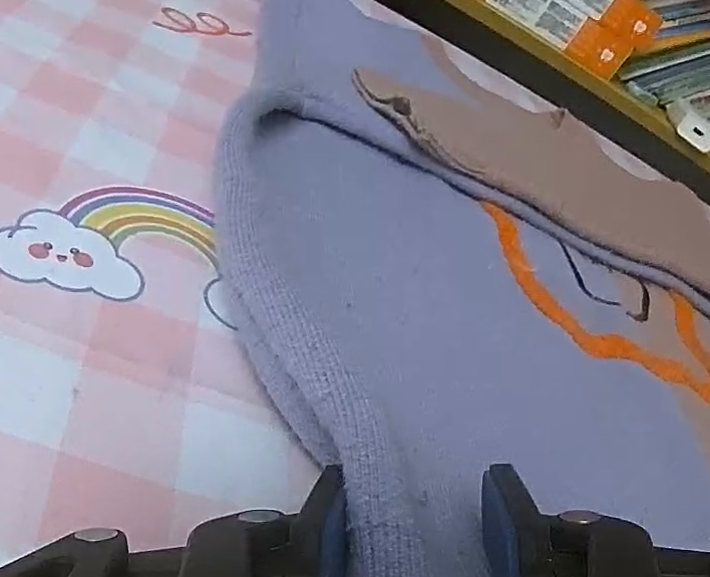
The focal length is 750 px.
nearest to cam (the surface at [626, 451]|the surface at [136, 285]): surface at [136, 285]
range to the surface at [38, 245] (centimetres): 18.1
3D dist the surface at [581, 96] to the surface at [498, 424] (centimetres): 54.1
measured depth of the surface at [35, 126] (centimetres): 21.8
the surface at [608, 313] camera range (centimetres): 31.5
